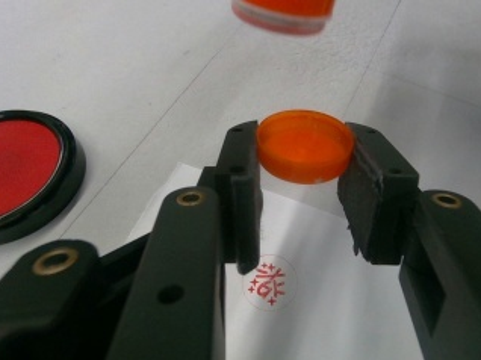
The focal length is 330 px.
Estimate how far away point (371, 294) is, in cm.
14.1
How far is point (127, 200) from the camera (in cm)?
15.8
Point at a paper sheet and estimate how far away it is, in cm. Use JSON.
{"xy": [313, 301], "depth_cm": 13.8}
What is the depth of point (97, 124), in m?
0.18
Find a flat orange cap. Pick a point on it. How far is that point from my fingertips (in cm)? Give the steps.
Where the fingertips would meet: at (292, 167), depth ~ 10.8 cm
Flat orange cap: at (306, 142), depth ~ 8.4 cm
Ahead = object depth - fingertip depth = 8.4 - 10.8 = -2.4 cm
Right of the fingertips ~ 0.2 cm
Down from the fingertips ~ -0.5 cm
Distance = sqrt(ahead**2 + right**2 + down**2) = sqrt((-2.4)**2 + 0.2**2 + (-0.5)**2) = 2.5 cm
